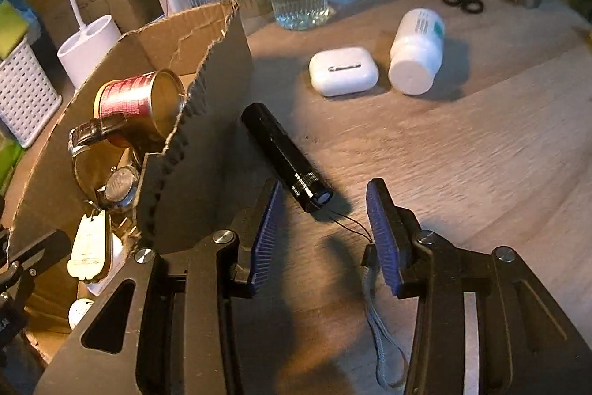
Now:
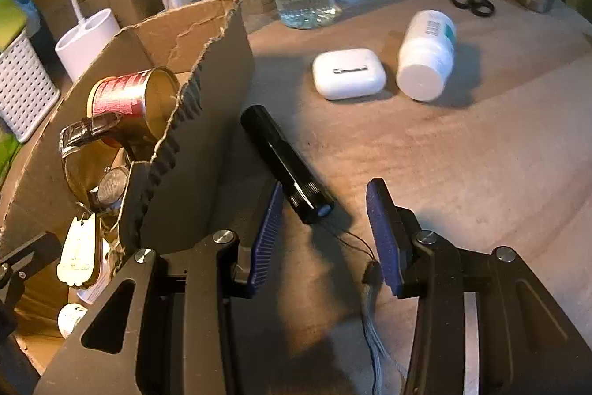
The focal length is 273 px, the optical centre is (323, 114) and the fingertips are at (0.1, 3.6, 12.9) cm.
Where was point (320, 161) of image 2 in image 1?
[318, 153]
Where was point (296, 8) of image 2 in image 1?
[291, 10]
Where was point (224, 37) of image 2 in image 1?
[225, 39]
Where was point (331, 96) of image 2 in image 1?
[326, 93]
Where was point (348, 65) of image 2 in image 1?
[342, 63]
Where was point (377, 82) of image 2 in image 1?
[370, 78]
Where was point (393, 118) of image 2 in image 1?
[386, 111]
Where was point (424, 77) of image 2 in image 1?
[414, 72]
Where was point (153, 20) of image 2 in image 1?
[155, 25]
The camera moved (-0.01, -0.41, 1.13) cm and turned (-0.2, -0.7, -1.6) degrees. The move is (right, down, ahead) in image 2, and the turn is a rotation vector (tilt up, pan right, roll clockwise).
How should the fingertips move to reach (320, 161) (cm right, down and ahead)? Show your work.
In image 1: (318, 153)
Lens distortion: small
Corrected for the turn = (318, 153) rotated by (0.2, 0.7, 1.6) degrees = (320, 152)
Disparity in y = 152 - 161 = -9 px, too small to triangulate
Depth by eye ≈ 16.9 cm
Right of the camera = (x - centre x) · depth / focal length = (320 - 323) · 16.9 / 273 = -0.2 cm
Down from the camera = (y - centre y) · depth / focal length = (161 - 114) · 16.9 / 273 = 2.9 cm
From the fingertips = (right, down, depth) - fingertips = (-0.2, 2.9, 16.9) - (0.1, 3.6, 12.9) = (-0.3, -0.7, 4.0) cm
Between the fingers? no
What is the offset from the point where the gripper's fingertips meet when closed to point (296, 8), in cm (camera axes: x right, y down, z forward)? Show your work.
In image 1: (291, 10)
Lens distortion: small
Corrected for the turn = (291, 10) rotated by (0.2, 0.7, 1.6) degrees = (297, 8)
Disparity in x = 297 - 296 = 1 px, too small to triangulate
Depth by eye ≈ 26.3 cm
Right of the camera ≈ -2.8 cm
Down from the camera ≈ -10.8 cm
From the fingertips = (right, down, depth) - fingertips = (-2.8, -10.8, 26.3) - (0.1, 3.6, 12.9) = (-2.9, -14.4, 13.4) cm
Between the fingers? no
